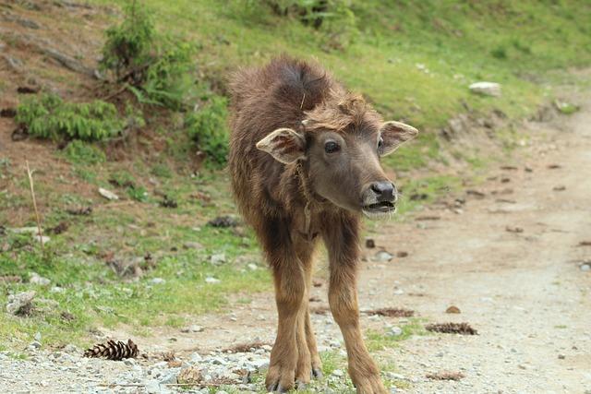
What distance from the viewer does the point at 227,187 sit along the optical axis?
1711cm

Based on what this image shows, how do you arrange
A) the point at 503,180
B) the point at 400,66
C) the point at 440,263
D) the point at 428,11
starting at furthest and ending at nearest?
the point at 428,11 > the point at 400,66 > the point at 503,180 > the point at 440,263

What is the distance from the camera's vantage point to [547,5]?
37531mm

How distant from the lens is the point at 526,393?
802cm

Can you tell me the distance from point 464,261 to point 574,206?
15.9 feet

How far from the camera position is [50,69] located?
703 inches

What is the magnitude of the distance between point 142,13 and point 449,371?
1111 cm

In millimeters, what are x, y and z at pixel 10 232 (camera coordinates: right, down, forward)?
(-4033, 497, 12766)

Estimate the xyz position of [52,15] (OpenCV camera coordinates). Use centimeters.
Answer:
(-534, -399, 1978)

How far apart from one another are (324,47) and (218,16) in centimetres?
321

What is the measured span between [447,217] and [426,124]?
4.82 m

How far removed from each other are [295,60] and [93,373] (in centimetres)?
361

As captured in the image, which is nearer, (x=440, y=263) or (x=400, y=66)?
(x=440, y=263)

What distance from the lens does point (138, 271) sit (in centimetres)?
1243

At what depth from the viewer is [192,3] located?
24.0 metres

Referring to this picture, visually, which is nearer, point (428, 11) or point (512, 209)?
point (512, 209)

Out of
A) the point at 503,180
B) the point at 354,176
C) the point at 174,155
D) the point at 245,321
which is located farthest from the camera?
the point at 503,180

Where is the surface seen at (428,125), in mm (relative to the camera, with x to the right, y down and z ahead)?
(3261, -1750, 22188)

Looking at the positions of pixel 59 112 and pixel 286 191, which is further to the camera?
pixel 59 112

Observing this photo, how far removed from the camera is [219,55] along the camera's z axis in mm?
20844

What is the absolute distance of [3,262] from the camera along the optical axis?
1168 cm

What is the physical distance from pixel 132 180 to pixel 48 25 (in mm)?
5303

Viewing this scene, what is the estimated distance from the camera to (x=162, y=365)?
26.1 ft
